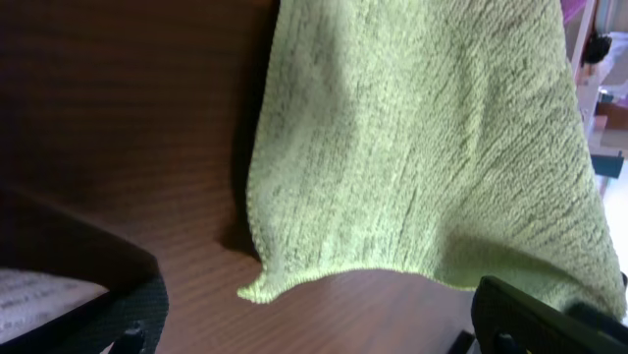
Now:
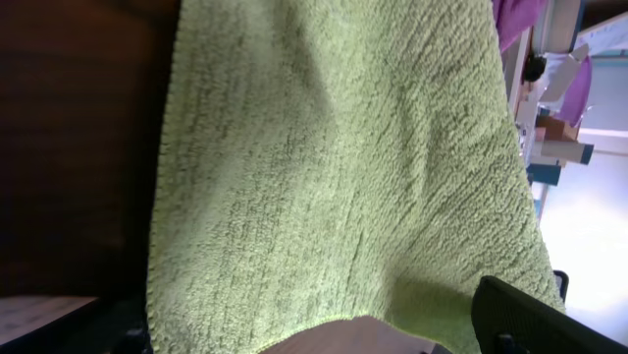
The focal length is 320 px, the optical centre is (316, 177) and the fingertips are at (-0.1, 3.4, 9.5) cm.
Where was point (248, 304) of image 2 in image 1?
[318, 227]
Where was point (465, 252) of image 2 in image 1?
[517, 205]
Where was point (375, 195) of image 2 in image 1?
[429, 153]
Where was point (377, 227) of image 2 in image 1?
[430, 185]
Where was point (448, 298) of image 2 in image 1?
[497, 255]
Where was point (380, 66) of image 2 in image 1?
[440, 26]
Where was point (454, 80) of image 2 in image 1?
[515, 34]
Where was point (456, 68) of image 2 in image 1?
[517, 23]
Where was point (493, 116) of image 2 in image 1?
[551, 69]
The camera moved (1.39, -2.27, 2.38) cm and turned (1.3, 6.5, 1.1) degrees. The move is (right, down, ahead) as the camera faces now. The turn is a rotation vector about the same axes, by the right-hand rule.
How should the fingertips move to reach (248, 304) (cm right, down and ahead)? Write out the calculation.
In image 1: (318, 227)
Lens distortion: small
With the camera's turn undone = (318, 227) rotated by (-1.3, -6.5, -1.1) degrees = (283, 235)
Disparity in y = 235 - 304 = -69 px
Pixels from centre = 235 - 177 = 58 px
Depth = (focal length × move down - pixels from centre × move ahead) / disparity = (320 × (-2.27) - 58 × 2.38) / (-69) = (-726.4 - 138.04) / (-69) = -864.44 / (-69) = 12.5 cm
Right of the camera = (x - centre x) × depth / focal length = (248 - 316) × 12.5 / 320 = -2.7 cm
Down from the camera = (y - centre y) × depth / focal length = (304 - 177) × 12.5 / 320 = 5.0 cm
From the fingertips = (right, down, depth) - fingertips = (-2.7, 5.0, 12.5) - (-0.1, 3.4, 9.5) = (-2.6, 1.6, 3.0) cm
Between the fingers? no
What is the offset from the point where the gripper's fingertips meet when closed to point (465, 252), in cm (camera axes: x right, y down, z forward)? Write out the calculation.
In image 1: (517, 205)
Lens distortion: small
With the camera's turn undone = (517, 205) rotated by (-1.3, -6.5, -1.1) degrees = (470, 207)
Disparity in y = 207 - 252 = -45 px
Pixels from centre = 207 - 177 = 30 px
Depth = (focal length × move down - pixels from centre × move ahead) / disparity = (320 × (-2.27) - 30 × 2.38) / (-45) = (-726.4 - 71.4) / (-45) = -797.8 / (-45) = 17.7 cm
Right of the camera = (x - centre x) × depth / focal length = (465 - 316) × 17.7 / 320 = 8.2 cm
Down from the camera = (y - centre y) × depth / focal length = (252 - 177) × 17.7 / 320 = 4.1 cm
From the fingertips = (right, down, depth) - fingertips = (8.2, 4.1, 17.7) - (-0.1, 3.4, 9.5) = (8.3, 0.7, 8.2) cm
Between the fingers? no
